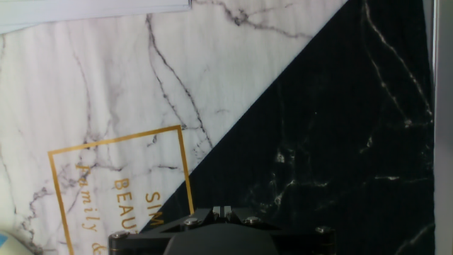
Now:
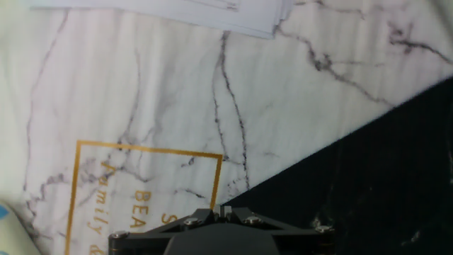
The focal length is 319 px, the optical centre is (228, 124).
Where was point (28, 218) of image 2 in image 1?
[28, 238]
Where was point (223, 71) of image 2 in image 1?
[156, 50]
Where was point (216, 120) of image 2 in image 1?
[164, 96]
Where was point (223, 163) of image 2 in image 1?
[183, 132]
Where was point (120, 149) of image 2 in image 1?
[88, 148]
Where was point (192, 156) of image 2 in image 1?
[154, 135]
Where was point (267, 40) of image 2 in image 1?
[186, 11]
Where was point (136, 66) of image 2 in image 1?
[79, 70]
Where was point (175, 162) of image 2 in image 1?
[141, 144]
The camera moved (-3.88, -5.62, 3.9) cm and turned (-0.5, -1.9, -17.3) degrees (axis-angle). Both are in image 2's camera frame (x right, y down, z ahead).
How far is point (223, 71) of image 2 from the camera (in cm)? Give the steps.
Same point in image 1: (156, 50)
Lens distortion: small
Without the rotation = (156, 50) rotated by (0.5, 1.9, 17.3) degrees = (192, 31)
Shift in y = 31 - 71 = -40 px
Pixels from centre = 31 - 124 = -93 px
Depth = (focal length · move down - pixels from centre · move ahead) / shift = (319 · (-5.62) - (-93) · 3.9) / (-40) = (-1792.78 - (-362.7)) / (-40) = -1430.08 / (-40) = 35.8 cm
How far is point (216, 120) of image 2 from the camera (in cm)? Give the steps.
Same point in image 1: (164, 96)
Lens distortion: small
Without the rotation = (164, 96) rotated by (0.5, 1.9, 17.3) degrees = (186, 77)
Shift in y = 77 - 120 = -43 px
Pixels from centre = 77 - 124 = -47 px
Depth = (focal length · move down - pixels from centre · move ahead) / shift = (319 · (-5.62) - (-47) · 3.9) / (-43) = (-1792.78 - (-183.3)) / (-43) = -1609.48 / (-43) = 37.4 cm
